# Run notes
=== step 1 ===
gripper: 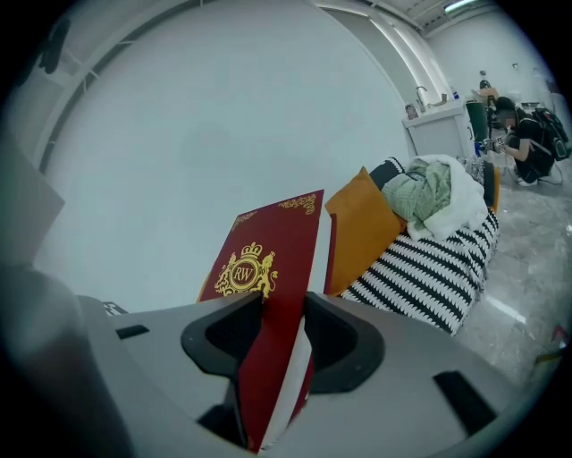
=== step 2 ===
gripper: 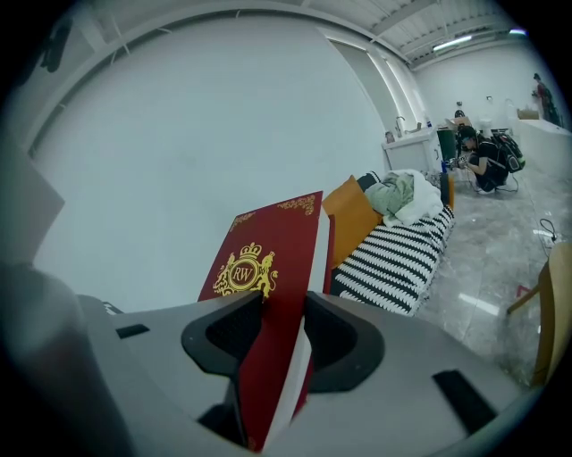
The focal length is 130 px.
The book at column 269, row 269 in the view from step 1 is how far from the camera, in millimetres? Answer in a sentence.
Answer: It's about 123 mm away.
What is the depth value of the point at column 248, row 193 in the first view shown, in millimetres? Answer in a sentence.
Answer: The depth is 609 mm.
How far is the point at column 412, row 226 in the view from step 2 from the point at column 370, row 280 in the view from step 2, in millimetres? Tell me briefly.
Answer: Around 445 mm, point to point.
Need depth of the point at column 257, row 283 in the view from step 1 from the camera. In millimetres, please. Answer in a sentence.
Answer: It's 121 mm away.
